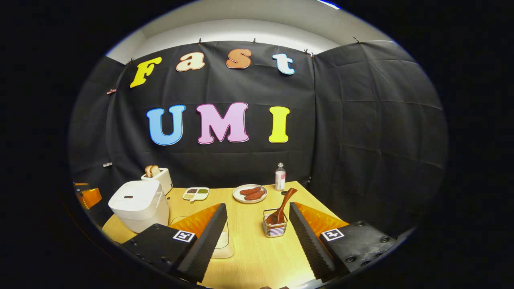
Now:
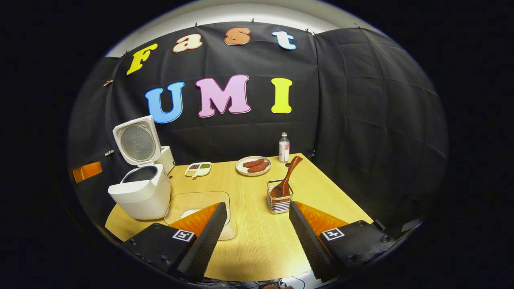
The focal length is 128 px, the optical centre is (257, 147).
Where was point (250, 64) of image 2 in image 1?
[250, 91]
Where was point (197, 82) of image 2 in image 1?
[198, 108]
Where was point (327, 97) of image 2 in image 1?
[323, 124]
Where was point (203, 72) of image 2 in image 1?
[204, 97]
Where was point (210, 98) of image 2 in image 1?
[209, 126]
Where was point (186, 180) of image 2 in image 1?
[184, 203]
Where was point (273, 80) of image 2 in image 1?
[271, 109]
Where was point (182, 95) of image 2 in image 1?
[182, 119]
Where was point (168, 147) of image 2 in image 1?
[166, 170]
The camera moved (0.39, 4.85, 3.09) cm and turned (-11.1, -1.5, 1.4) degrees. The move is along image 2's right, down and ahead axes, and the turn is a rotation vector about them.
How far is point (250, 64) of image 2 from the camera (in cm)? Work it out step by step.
Match in image 1: (250, 91)
Lens distortion: too large to triangulate
Estimated depth: about 72.9 cm
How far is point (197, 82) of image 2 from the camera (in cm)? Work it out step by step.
Match in image 1: (198, 108)
Lens distortion: too large to triangulate
Estimated depth: about 68.3 cm
